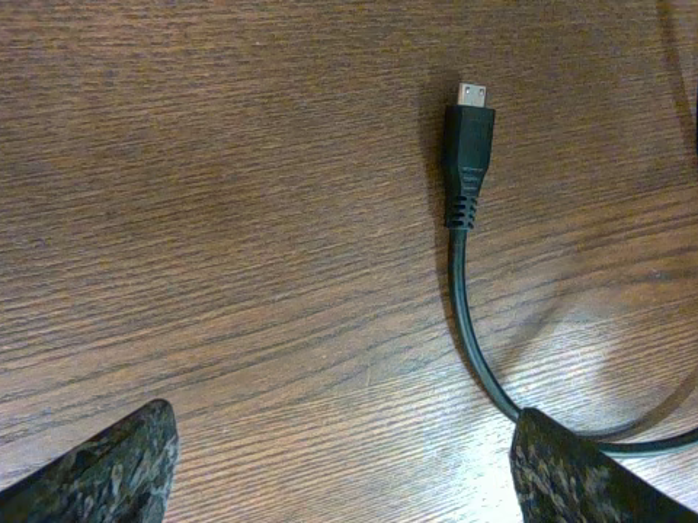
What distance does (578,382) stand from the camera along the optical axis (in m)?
0.181

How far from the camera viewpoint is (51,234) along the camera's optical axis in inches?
5.00

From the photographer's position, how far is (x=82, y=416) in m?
0.134

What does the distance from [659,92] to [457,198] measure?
98 millimetres

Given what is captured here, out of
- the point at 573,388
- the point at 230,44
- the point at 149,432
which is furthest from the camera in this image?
the point at 573,388

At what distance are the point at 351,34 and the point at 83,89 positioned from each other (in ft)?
0.252

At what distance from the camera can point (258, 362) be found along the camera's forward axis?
0.479 feet

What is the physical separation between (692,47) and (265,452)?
0.709 feet

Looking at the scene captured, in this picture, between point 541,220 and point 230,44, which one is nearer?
point 230,44

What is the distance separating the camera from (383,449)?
16.1 cm

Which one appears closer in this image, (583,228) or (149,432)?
(149,432)

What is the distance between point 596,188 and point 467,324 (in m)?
0.072

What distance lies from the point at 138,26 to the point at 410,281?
0.356 ft

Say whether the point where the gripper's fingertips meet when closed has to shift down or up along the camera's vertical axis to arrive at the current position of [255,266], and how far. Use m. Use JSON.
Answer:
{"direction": "up", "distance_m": 0.032}

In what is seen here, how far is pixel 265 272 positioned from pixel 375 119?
5.9cm

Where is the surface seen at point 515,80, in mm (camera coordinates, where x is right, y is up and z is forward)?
(57, 62, 159)

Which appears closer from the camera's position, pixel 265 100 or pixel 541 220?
pixel 265 100

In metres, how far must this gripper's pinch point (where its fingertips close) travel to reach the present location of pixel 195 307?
0.066

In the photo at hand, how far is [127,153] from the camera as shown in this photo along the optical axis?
0.130 metres

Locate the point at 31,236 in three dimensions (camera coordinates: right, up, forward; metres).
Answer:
(-0.085, 0.007, 0.126)

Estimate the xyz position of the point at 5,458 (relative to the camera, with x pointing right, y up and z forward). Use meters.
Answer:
(-0.095, -0.054, 0.130)

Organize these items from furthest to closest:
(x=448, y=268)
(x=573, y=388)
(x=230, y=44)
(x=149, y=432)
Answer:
(x=573, y=388), (x=448, y=268), (x=230, y=44), (x=149, y=432)

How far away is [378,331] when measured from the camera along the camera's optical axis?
0.156m

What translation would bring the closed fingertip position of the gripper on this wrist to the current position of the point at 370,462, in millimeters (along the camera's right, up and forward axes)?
(7, -35, 65)

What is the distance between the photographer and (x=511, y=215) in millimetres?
165

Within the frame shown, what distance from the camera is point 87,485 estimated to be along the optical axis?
0.066m

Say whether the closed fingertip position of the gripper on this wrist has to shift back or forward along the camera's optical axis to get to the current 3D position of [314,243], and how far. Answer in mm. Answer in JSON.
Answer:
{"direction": "forward", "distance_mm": 52}
